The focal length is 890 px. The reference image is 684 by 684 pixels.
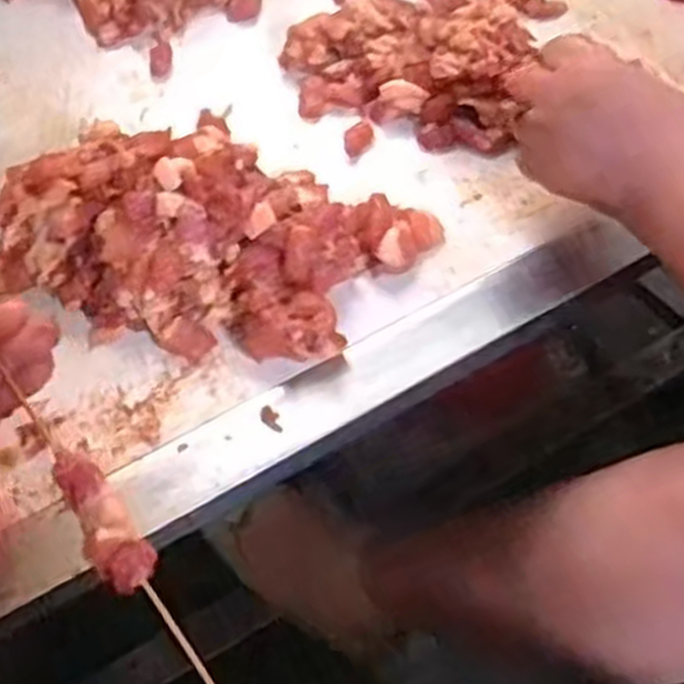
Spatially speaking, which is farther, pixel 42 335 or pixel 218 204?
pixel 218 204

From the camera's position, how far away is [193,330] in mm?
492

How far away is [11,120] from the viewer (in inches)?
23.24

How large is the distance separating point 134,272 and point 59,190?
68 millimetres

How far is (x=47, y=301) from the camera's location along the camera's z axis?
0.497 metres

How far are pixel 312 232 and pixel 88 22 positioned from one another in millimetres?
303

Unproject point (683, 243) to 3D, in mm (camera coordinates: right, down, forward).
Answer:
(164, -53, 482)

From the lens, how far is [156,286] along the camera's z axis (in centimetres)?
48.5

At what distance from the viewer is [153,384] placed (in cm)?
48.1

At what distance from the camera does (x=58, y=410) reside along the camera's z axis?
0.465 metres

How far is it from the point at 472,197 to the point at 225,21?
24.7cm

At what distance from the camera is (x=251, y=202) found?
1.630 ft

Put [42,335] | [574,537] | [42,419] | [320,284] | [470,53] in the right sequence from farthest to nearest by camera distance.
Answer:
[470,53], [574,537], [320,284], [42,419], [42,335]

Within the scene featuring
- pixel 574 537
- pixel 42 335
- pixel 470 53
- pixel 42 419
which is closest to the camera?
pixel 42 335

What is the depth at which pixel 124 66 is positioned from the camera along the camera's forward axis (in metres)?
0.634

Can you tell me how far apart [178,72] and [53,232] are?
0.208m

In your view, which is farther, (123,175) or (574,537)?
(574,537)

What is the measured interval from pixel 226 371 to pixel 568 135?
0.226 m

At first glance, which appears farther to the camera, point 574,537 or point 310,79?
point 310,79

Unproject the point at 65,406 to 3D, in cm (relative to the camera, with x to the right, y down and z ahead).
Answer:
(-14.9, 3.5, 46.7)

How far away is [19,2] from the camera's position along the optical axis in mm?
665

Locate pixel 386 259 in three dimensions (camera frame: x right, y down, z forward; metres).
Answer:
(0.023, -0.050, 0.530)

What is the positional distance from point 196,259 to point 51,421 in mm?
117
